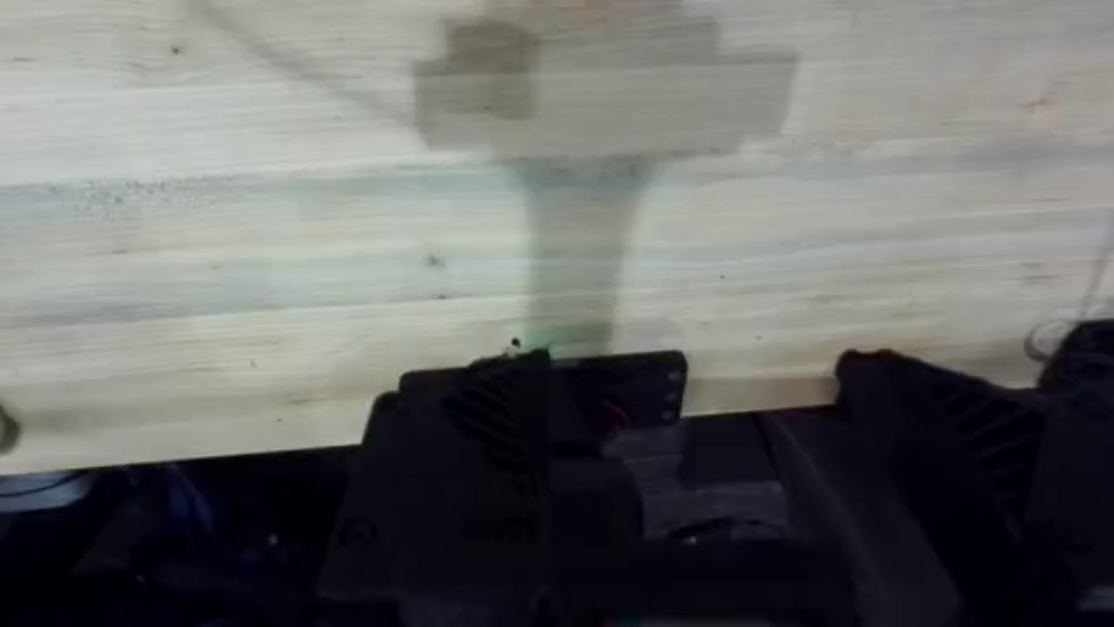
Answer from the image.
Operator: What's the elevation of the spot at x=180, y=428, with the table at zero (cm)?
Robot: around 0.0 cm
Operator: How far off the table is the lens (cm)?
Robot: around 32.3 cm
